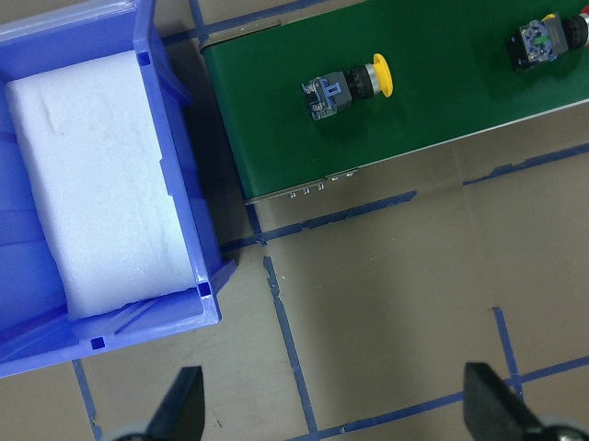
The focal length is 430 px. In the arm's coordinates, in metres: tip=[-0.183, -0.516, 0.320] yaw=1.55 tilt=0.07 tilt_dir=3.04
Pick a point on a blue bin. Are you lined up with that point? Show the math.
Blue bin: pixel (86, 31)
Spot straight below the gripper: (306, 263)
Offset right in the image ≈ -0.210 m
Offset up in the image ≈ 0.235 m
Image right, in the arm's axes = (cos(yaw), sin(yaw)) = (cos(1.55), sin(1.55)) = (0.021, 1.000)
Image up, in the arm's axes = (-sin(yaw), cos(yaw)) = (-1.000, 0.021)
Move = offset right · image right + offset up · image up = -0.210 · (0.021, 1.000) + 0.235 · (-1.000, 0.021) = (-0.239, -0.205) m
Goal = tip + move = (-0.183, -0.516) + (-0.239, -0.205) = (-0.422, -0.721) m
Distance to move = √((-0.239)² + (-0.205)²) = 0.315 m
Lined up (within 0.02 m)? 0.315 ≥ 0.02, so no
